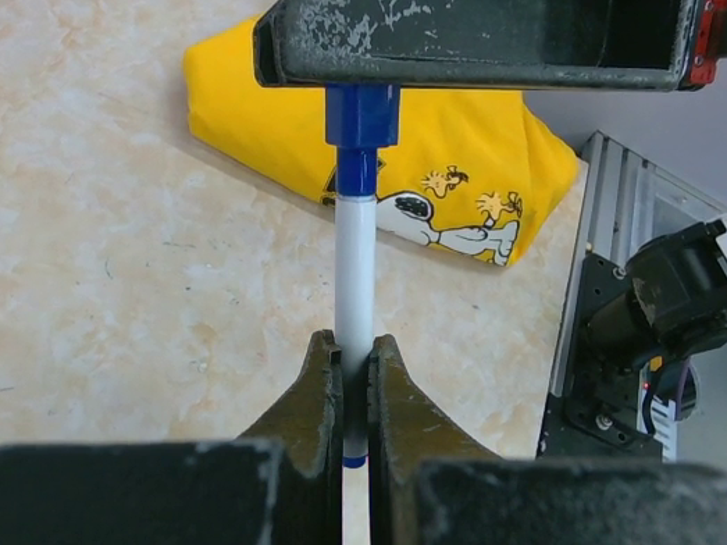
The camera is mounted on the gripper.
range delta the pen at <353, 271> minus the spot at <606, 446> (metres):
-0.341
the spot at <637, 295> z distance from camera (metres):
0.433
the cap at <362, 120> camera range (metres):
0.104
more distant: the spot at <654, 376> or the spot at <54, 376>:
spot at <654, 376>
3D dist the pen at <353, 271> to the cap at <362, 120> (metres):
0.032
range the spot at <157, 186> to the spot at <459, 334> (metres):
0.282
